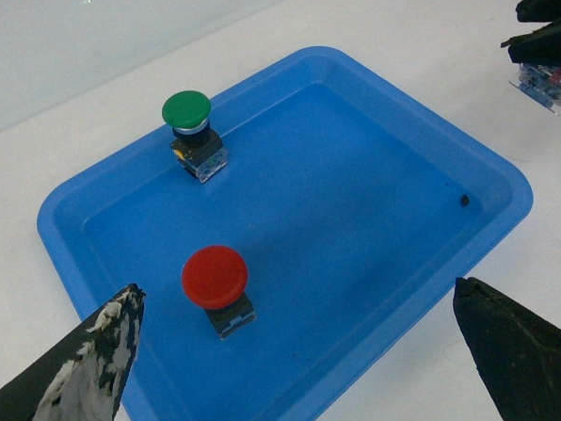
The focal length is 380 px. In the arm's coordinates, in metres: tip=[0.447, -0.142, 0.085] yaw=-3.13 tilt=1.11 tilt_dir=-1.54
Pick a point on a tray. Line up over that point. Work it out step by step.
Tray: pixel (344, 188)
Spot straight below the gripper: (301, 384)
Offset right in the picture ≈ 0.050 m
Offset up in the picture ≈ 0.159 m
Picture right, in the arm's axes = (cos(yaw), sin(yaw)) = (cos(-3.13), sin(-3.13)) = (-1.000, -0.012)
Picture up, in the arm's axes = (-sin(yaw), cos(yaw)) = (0.012, -1.000)
Move = offset right · picture right + offset up · picture up = 0.050 · (-1.000, -0.012) + 0.159 · (0.012, -1.000) = (-0.048, -0.160) m
Goal = tip + move = (0.447, -0.142) + (-0.048, -0.160) = (0.399, -0.302) m
Distance to move = √((-0.048)² + (-0.160)²) = 0.167 m
Lined up before the move (within 0.02 m)? 0.167 ≥ 0.02, so no
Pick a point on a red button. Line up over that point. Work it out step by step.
Red button: pixel (215, 273)
Spot straight below the gripper: (301, 384)
Offset right in the picture ≈ -0.045 m
Offset up in the picture ≈ 0.053 m
Picture right, in the arm's axes = (cos(yaw), sin(yaw)) = (cos(-3.13), sin(-3.13)) = (-1.000, -0.012)
Picture up, in the arm's axes = (-sin(yaw), cos(yaw)) = (0.012, -1.000)
Move = offset right · picture right + offset up · picture up = -0.045 · (-1.000, -0.012) + 0.053 · (0.012, -1.000) = (0.046, -0.052) m
Goal = tip + move = (0.447, -0.142) + (0.046, -0.052) = (0.493, -0.194) m
Distance to move = √(0.046² + (-0.052)²) = 0.069 m
Lined up before the move (within 0.02 m)? 0.069 ≥ 0.02, so no
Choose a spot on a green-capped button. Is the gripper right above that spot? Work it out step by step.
Green-capped button: pixel (185, 110)
Spot straight below the gripper: (301, 384)
Offset right in the picture ≈ -0.074 m
Offset up in the picture ≈ 0.185 m
Picture right, in the arm's axes = (cos(yaw), sin(yaw)) = (cos(-3.13), sin(-3.13)) = (-1.000, -0.012)
Picture up, in the arm's axes = (-sin(yaw), cos(yaw)) = (0.012, -1.000)
Move = offset right · picture right + offset up · picture up = -0.074 · (-1.000, -0.012) + 0.185 · (0.012, -1.000) = (0.076, -0.184) m
Goal = tip + move = (0.447, -0.142) + (0.076, -0.184) = (0.523, -0.326) m
Distance to move = √(0.076² + (-0.184)²) = 0.199 m
Lined up (within 0.02 m)? 0.199 ≥ 0.02, so no
